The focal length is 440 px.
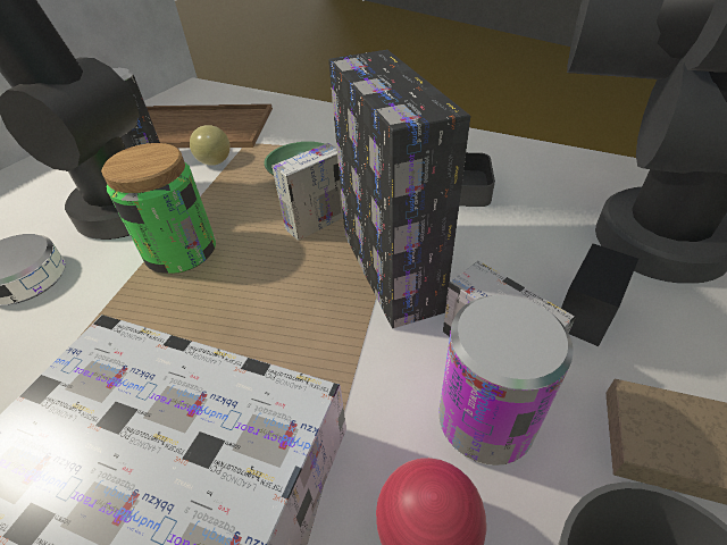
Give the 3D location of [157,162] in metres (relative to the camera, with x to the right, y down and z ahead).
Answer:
(-0.200, -0.107, 0.428)

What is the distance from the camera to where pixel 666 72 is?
393mm

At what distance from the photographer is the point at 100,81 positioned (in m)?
0.477

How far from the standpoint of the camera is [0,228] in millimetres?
570

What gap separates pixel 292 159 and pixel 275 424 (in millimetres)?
301

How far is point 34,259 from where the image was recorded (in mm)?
466

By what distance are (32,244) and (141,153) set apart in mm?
172

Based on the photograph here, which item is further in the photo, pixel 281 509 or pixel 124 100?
pixel 124 100

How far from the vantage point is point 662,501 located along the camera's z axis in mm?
216

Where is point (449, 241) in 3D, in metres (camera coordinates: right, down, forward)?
(0.071, -0.026, 0.367)

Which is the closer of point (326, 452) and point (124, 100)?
point (326, 452)

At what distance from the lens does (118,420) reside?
291 millimetres

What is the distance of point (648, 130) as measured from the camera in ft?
1.400

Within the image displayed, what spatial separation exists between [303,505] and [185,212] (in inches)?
12.02

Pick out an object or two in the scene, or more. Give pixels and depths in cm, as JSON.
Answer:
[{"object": "ball", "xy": [209, 144], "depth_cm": 62.3}, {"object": "box", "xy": [309, 191], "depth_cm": 49.4}, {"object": "can", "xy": [501, 377], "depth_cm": 25.3}]

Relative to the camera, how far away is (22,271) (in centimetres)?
45.3

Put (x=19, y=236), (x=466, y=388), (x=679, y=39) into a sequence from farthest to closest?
(x=19, y=236) → (x=679, y=39) → (x=466, y=388)

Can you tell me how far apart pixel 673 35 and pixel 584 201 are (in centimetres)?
22.6
